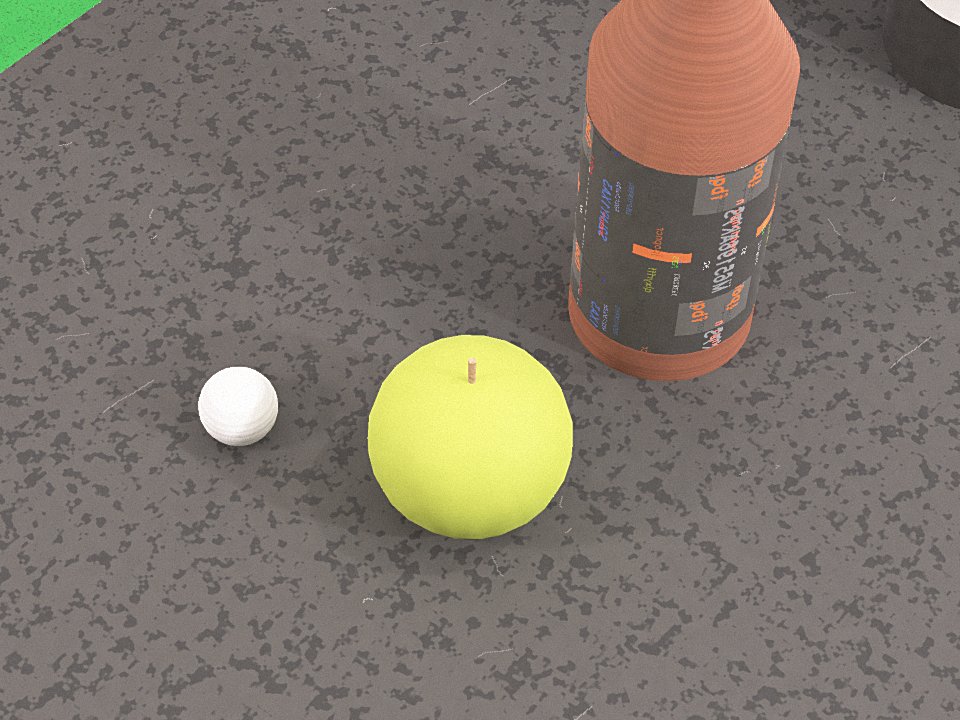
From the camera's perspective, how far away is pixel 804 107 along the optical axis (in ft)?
2.671

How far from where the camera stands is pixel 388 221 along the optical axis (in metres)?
0.775

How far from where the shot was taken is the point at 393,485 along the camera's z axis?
66.4 centimetres

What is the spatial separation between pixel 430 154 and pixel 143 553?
0.197 metres

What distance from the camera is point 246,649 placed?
0.668 m

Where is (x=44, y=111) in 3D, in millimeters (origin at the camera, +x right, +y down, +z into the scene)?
(-164, -93, 805)

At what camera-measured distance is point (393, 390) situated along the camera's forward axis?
0.666 m

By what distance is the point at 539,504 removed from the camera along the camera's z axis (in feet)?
2.195

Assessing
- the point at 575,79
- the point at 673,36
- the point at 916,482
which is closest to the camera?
the point at 673,36

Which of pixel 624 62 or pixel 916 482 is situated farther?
pixel 916 482

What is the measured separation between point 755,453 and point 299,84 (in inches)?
9.19

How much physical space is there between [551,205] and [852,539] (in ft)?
0.563

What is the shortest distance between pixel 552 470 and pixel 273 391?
10.2 centimetres

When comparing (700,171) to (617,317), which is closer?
(700,171)

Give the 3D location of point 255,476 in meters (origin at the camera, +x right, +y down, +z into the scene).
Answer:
(-0.074, 0.038, 0.707)

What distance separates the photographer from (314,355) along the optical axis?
29.05 inches

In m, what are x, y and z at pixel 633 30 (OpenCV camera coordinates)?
(0.046, -0.098, 0.637)

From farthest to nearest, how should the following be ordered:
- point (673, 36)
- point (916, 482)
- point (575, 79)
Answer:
point (575, 79)
point (916, 482)
point (673, 36)

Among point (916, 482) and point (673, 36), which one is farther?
point (916, 482)

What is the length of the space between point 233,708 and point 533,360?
0.142 metres

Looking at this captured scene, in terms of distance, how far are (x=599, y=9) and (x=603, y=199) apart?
18.8 cm

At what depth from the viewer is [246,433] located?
0.699 m

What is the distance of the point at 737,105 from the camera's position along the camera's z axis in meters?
0.635
